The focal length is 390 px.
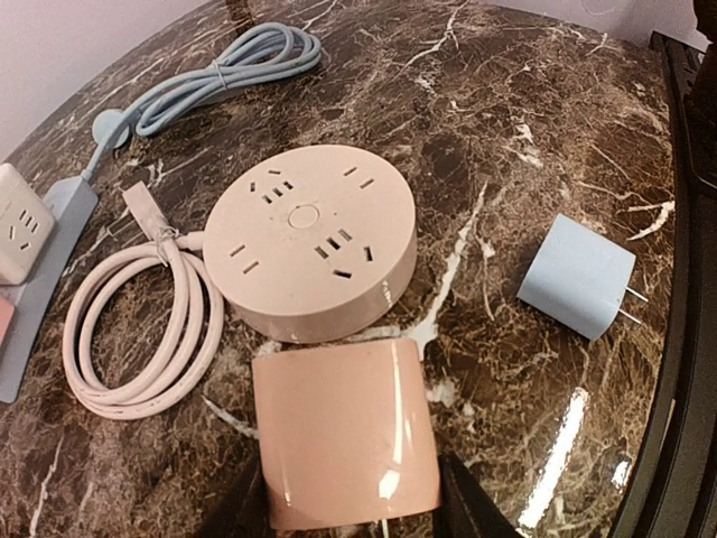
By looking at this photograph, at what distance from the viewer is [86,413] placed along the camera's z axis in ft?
0.535

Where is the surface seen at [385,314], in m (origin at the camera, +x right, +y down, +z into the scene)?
(0.016, 0.020, 0.172)

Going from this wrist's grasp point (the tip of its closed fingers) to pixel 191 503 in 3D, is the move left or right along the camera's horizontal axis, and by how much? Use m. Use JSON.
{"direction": "left", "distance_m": 0.070}

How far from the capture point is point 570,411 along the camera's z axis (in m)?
0.133

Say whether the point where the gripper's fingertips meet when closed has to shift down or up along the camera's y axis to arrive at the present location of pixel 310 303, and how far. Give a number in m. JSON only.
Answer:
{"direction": "up", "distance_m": 0.041}

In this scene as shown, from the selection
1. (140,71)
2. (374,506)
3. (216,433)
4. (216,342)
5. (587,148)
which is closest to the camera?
(374,506)

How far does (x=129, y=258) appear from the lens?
19.7cm

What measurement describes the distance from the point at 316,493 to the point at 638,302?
17.1 centimetres

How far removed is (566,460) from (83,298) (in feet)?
0.851

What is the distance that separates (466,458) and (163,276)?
0.183m

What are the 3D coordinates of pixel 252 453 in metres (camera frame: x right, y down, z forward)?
(-0.040, 0.076, 0.145)

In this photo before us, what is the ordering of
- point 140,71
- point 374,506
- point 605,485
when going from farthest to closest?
point 140,71, point 605,485, point 374,506

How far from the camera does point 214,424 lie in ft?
0.505

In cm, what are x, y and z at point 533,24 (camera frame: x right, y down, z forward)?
(19.9, -26.6, 32.3)

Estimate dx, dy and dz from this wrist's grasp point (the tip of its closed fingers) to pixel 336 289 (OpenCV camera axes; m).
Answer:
(-0.007, -0.047, 0.056)

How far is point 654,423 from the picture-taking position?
0.120m

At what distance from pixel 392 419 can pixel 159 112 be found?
1.020 feet

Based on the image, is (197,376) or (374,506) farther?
(197,376)

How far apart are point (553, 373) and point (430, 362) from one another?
5.4cm

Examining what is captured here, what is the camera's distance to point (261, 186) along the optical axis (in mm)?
187

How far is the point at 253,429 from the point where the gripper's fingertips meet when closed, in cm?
7.4

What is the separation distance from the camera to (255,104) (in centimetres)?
28.9

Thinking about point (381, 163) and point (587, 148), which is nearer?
point (381, 163)

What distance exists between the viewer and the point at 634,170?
0.639 feet

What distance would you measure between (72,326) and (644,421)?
11.65 inches

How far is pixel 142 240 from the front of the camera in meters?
0.224

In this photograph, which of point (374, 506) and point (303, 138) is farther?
point (303, 138)
